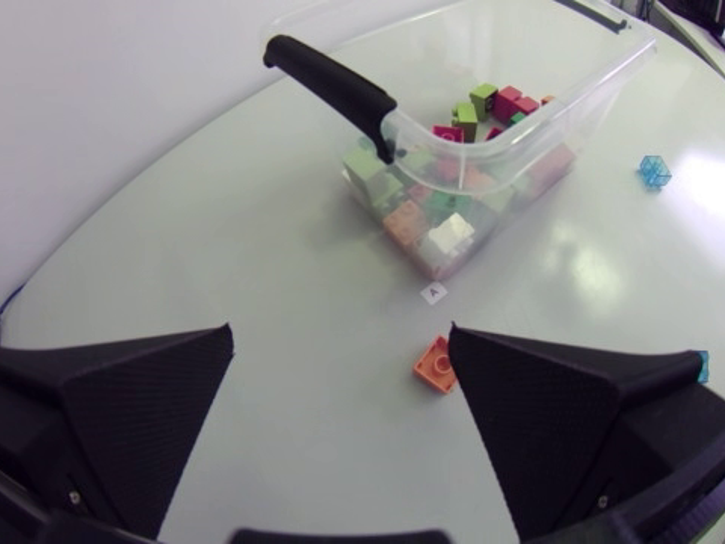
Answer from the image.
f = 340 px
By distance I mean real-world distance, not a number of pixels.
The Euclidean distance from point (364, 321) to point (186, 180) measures twenty-eight centimetres.
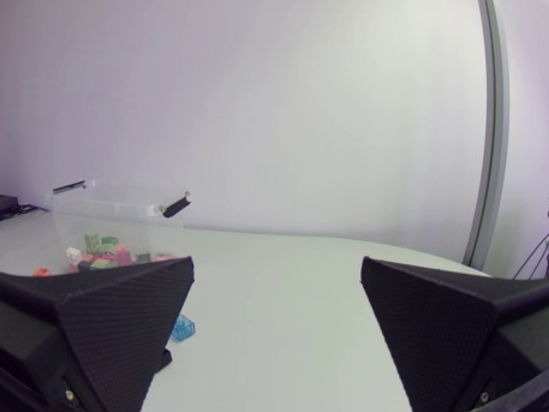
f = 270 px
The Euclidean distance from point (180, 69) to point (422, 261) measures eighty-seven centimetres.
